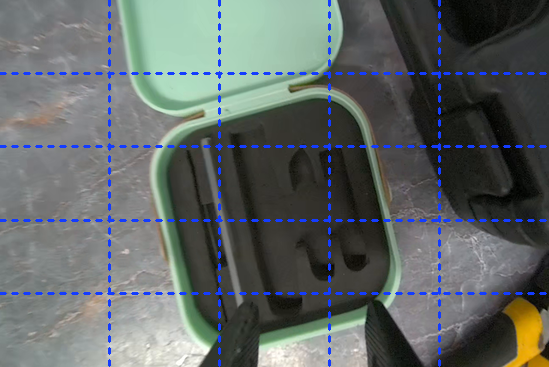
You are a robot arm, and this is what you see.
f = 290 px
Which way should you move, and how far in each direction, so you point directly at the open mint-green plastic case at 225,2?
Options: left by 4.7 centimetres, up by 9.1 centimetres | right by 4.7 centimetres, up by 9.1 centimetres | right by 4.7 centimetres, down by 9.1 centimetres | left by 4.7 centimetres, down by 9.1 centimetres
left by 4.7 centimetres, up by 9.1 centimetres

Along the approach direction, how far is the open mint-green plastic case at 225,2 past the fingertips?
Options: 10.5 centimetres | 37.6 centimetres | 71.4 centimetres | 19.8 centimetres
10.5 centimetres

